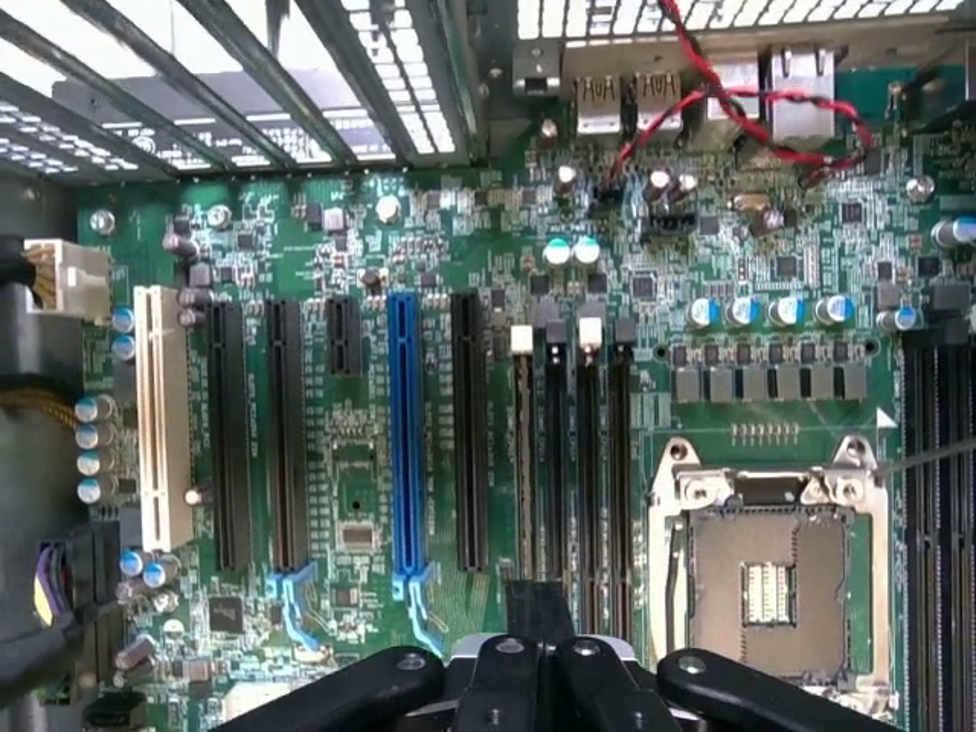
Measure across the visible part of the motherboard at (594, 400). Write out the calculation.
True size ≈ 27.7 cm
Edges: (79, 405), (927, 398)
Size in the image = √((927 − 79)² + (405 − 398)²) = 848 px
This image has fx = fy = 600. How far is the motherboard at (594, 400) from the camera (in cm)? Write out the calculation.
Depth = focal length × true size ÷ size in the image = 600 × 27.7 ÷ 848 = 19.6 cm
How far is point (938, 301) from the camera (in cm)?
18.5
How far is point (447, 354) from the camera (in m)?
0.202
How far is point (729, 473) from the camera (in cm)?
19.1
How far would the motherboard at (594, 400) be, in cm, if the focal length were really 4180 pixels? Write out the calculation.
Depth = focal length × true size ÷ size in the image = 4180 × 27.7 ÷ 848 = 136.5 cm
